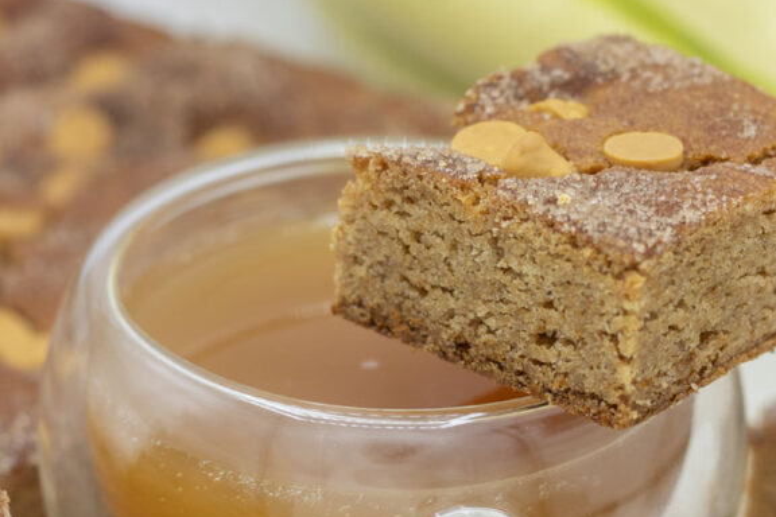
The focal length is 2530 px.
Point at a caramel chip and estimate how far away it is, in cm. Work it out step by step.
Position in the image: (511, 148)
Edge pixels: (457, 132), (573, 168)
Span in the image = √((573 − 457)² + (168 − 132)²) = 121 px
Real span ≈ 1.4 cm
Depth = focal length × real span ÷ span in the image = 2530 × 1.4 ÷ 121 = 29.3 cm
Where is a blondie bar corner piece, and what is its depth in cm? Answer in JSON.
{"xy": [613, 232], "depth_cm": 27.9}
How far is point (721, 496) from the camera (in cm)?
33.4
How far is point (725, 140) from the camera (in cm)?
30.2
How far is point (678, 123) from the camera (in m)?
0.305
